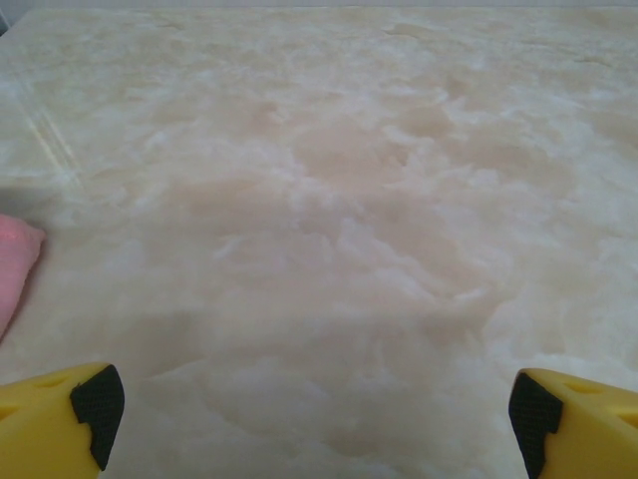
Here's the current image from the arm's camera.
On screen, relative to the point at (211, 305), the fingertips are lower.
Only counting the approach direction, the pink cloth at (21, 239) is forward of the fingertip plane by 90 mm.
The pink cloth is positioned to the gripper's left.
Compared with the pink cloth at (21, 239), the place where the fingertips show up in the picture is lower.
